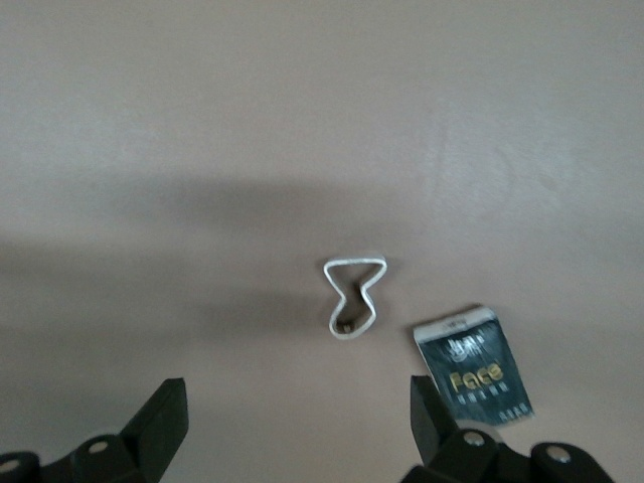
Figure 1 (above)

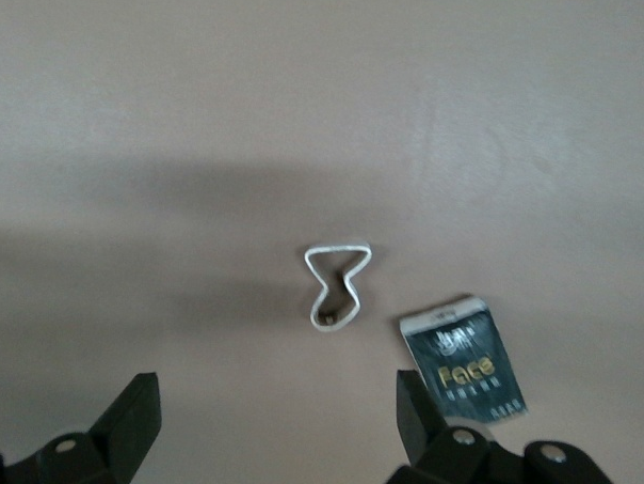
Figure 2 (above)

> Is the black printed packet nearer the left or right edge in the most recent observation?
right
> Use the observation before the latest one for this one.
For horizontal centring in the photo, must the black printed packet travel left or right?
left
